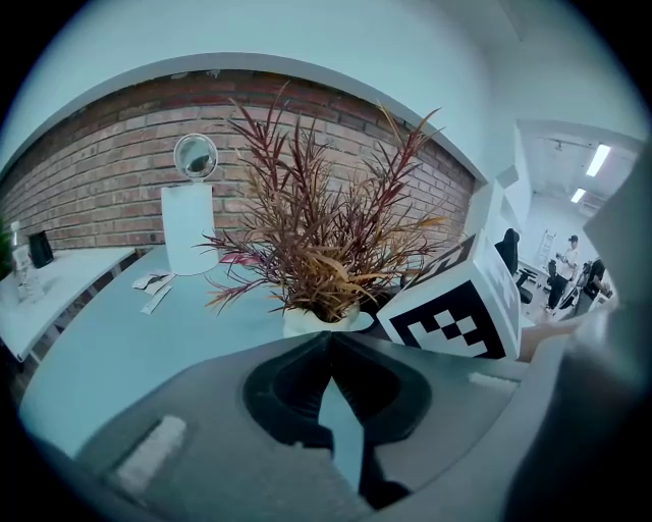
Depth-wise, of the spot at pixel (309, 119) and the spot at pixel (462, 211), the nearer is the spot at pixel (309, 119).
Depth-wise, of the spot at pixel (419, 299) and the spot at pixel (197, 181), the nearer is the spot at pixel (419, 299).
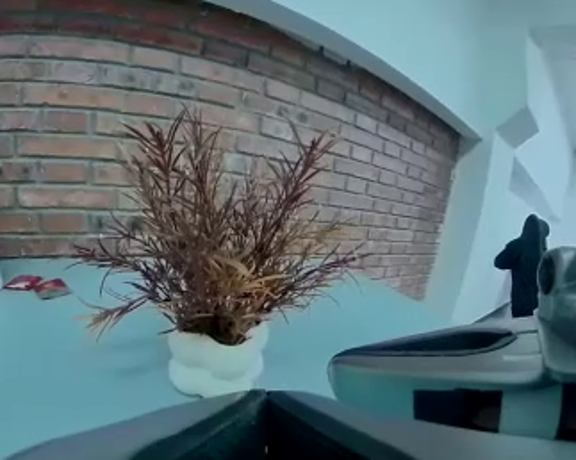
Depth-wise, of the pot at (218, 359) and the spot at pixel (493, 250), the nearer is the pot at (218, 359).
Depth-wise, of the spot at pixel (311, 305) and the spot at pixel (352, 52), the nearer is the spot at pixel (311, 305).
